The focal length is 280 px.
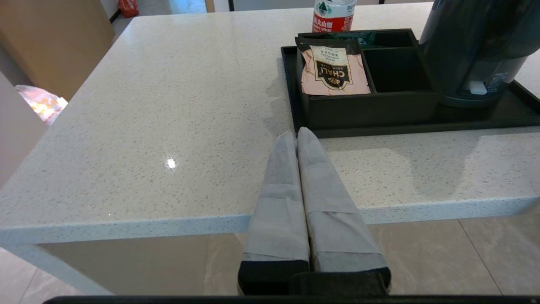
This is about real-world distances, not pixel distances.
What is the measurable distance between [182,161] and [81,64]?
2.001 m

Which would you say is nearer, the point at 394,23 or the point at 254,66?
the point at 254,66

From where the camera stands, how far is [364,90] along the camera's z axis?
12.36 inches

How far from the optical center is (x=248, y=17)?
2.029 feet

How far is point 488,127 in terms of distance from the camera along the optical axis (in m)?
0.358

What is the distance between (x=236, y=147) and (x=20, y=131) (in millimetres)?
1388

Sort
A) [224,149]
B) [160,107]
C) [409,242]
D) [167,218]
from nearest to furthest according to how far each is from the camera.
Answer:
[167,218] → [224,149] → [160,107] → [409,242]

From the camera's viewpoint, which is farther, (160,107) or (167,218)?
(160,107)

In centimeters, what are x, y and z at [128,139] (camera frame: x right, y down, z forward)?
(-19.9, -2.4, 38.4)

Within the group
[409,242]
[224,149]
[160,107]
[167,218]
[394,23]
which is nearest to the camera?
[167,218]

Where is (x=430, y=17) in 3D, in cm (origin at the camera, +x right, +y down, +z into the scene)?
(21.4, -18.5, 36.2)

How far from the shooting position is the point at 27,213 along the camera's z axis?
0.307 m

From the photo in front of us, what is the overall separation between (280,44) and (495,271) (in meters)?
1.161

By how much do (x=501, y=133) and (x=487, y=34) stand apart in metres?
0.133

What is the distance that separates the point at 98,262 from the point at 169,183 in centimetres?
21.1

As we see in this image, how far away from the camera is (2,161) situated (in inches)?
45.01

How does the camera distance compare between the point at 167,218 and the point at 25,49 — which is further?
the point at 25,49

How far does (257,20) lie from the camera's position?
1.971ft

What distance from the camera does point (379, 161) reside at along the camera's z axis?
1.109 ft

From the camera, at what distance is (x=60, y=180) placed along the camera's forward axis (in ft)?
1.110

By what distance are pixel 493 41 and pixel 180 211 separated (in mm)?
401

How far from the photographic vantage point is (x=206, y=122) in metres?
0.401

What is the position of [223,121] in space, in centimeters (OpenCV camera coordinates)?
(-6.8, -5.0, 40.1)
